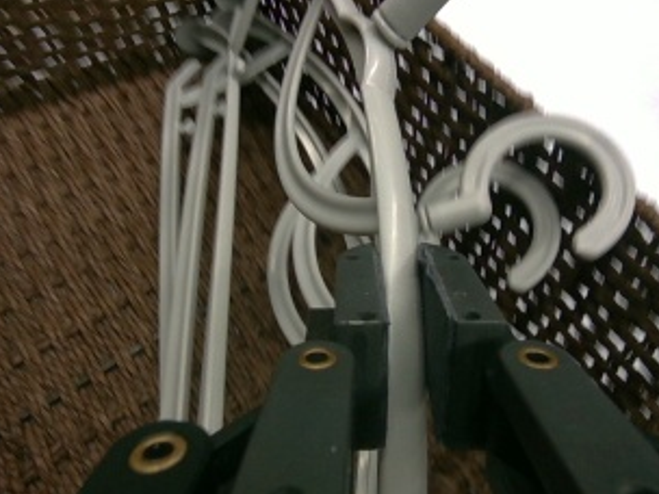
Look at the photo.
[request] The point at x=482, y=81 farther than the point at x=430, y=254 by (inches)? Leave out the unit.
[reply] 4.2
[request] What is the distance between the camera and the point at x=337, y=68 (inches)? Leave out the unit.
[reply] 10.9
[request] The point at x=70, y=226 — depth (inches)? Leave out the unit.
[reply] 9.9
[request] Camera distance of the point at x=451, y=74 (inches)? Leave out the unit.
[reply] 8.6
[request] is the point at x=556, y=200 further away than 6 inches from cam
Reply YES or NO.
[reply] YES
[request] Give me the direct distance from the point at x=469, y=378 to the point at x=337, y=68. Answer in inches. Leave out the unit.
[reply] 9.5
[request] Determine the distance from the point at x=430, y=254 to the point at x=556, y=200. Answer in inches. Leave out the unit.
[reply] 5.1
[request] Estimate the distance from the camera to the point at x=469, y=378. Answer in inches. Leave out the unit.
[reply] 2.9
